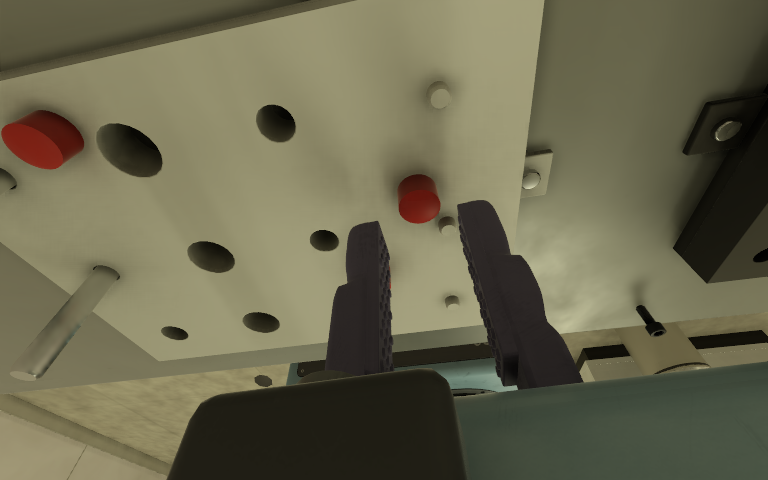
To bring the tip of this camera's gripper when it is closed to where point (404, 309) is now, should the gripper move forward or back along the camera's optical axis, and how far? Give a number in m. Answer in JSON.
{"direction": "forward", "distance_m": 0.068}

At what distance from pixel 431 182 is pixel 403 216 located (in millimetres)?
17

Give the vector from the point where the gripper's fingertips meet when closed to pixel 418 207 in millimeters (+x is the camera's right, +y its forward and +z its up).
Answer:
(12, 5, 11)

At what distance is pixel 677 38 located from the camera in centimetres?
12.3

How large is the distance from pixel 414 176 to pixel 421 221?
1.8 centimetres

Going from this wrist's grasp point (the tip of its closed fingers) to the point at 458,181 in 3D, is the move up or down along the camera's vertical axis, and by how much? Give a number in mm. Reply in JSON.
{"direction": "up", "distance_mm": 22}

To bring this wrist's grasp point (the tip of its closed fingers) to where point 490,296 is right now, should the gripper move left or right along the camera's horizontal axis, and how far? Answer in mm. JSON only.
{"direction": "right", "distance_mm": 26}

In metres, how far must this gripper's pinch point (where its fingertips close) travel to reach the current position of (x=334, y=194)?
0.03

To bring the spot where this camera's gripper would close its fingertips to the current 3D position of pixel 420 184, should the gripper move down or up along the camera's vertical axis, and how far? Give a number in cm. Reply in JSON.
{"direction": "up", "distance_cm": 1.9}

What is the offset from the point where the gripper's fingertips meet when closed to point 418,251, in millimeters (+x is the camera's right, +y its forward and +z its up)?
(16, 37, -7)

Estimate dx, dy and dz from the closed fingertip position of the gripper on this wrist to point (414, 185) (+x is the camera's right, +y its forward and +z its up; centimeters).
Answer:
(1.1, 0.3, 1.9)

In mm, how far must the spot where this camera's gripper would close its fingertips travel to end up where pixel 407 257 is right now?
43

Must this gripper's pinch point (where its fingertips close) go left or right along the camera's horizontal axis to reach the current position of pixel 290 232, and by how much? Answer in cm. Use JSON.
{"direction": "left", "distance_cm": 4.2}

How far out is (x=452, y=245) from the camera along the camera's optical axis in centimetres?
15.4

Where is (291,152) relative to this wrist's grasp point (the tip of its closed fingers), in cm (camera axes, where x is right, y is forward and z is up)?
(-3.5, 0.2, 3.1)

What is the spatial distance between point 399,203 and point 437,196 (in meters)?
0.01

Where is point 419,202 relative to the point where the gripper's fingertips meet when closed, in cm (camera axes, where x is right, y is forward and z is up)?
(1.3, 0.3, 1.3)

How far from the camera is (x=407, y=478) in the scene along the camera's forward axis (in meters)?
0.03

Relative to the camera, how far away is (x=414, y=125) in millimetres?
114

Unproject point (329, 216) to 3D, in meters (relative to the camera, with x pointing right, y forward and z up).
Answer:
(-0.023, 0.141, 0.010)
